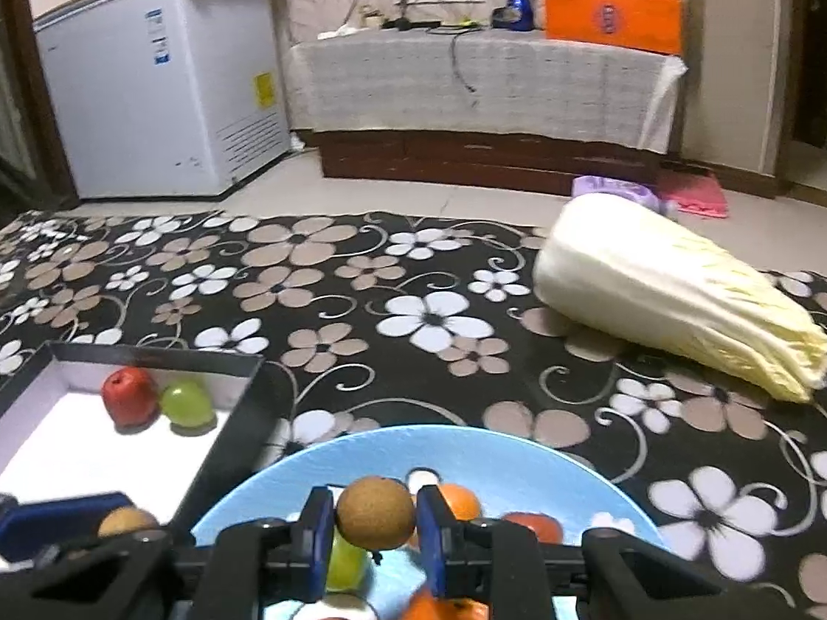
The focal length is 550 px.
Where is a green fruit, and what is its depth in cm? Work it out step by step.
Position in the image: (184, 402)
Edge pixels: (177, 381), (193, 428)
Size in pixels = sqrt((193 - 177)^2 + (428 - 381)^2) = 50 px
True size ≈ 2.9 cm
Distance from the camera = focal length * true size / size in pixels = 550 * 2.9 / 50 = 31.9 cm
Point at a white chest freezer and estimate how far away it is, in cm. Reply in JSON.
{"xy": [159, 66], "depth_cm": 157.5}
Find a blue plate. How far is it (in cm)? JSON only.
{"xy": [511, 472], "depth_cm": 23.4}
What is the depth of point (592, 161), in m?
1.509
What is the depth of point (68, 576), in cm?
7.2
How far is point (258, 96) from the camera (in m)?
1.919
